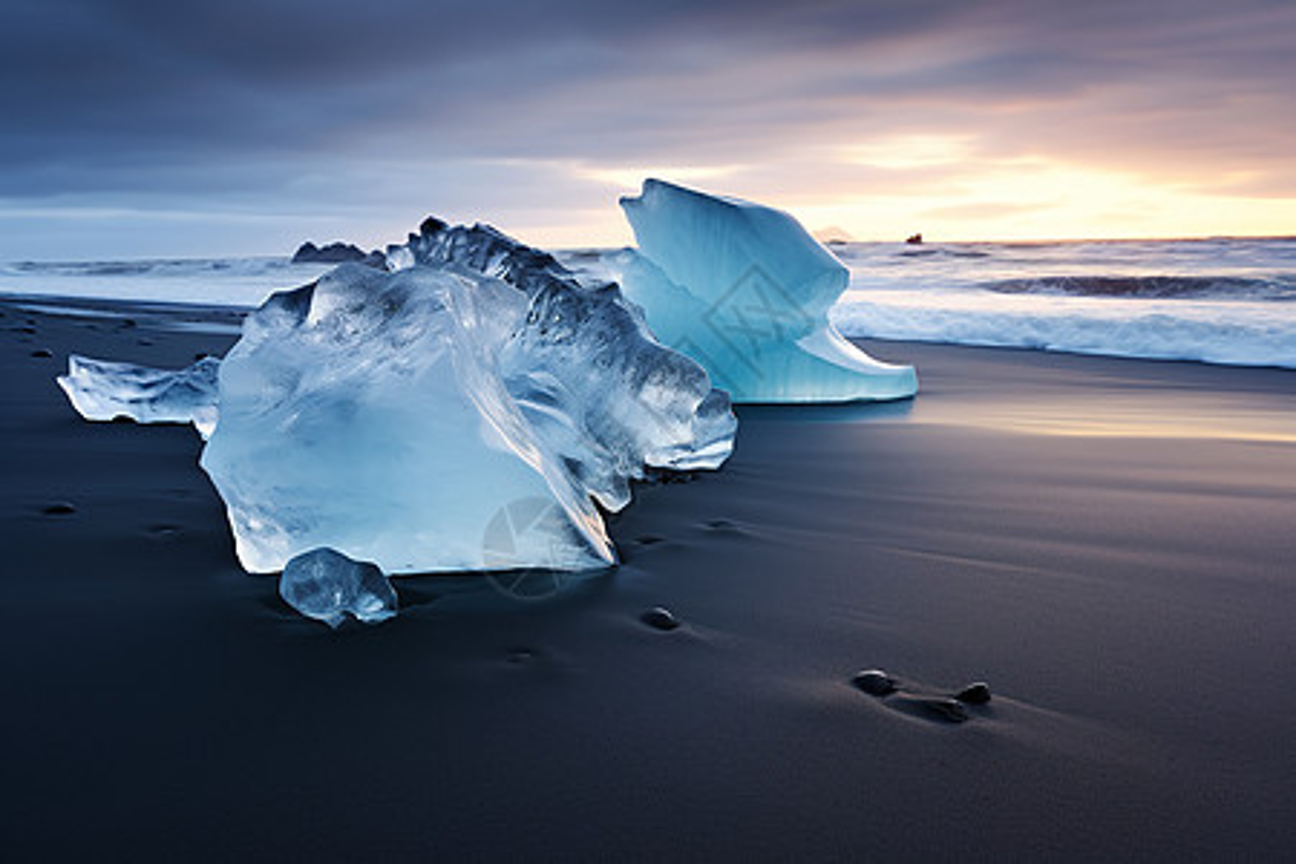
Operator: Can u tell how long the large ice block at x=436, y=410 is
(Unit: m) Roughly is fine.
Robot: Probably 1.46 meters.
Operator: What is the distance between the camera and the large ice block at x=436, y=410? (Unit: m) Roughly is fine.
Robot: 2.88 meters, roughly.
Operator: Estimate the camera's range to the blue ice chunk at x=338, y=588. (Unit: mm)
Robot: Estimated at 2603 millimeters.
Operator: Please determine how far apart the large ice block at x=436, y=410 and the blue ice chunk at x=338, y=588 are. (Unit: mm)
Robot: They're about 468 millimeters apart.
